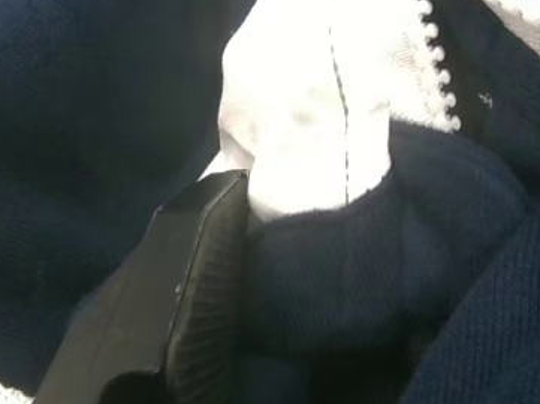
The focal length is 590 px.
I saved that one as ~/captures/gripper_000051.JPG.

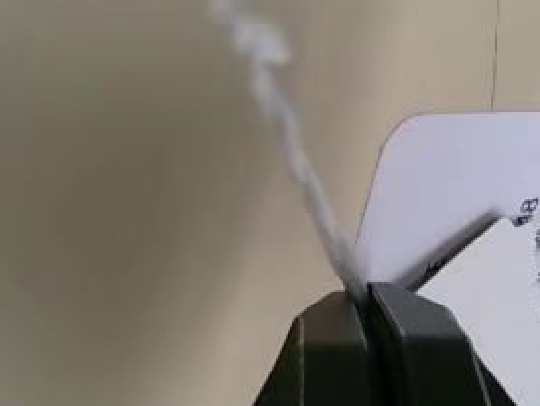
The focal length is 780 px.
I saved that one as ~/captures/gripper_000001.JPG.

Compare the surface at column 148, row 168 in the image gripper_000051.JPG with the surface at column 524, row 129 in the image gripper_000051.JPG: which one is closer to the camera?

The surface at column 524, row 129 in the image gripper_000051.JPG.

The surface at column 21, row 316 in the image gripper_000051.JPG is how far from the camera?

3.6 inches.

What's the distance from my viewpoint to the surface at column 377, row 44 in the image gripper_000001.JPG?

9.0 inches.

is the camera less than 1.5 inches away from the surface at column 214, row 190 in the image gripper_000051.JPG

No.

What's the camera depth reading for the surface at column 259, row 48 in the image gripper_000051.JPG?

3.7 inches.

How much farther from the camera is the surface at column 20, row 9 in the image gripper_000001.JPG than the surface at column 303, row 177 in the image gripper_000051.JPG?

2.0 inches.

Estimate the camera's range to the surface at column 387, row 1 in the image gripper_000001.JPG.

9.0 inches.

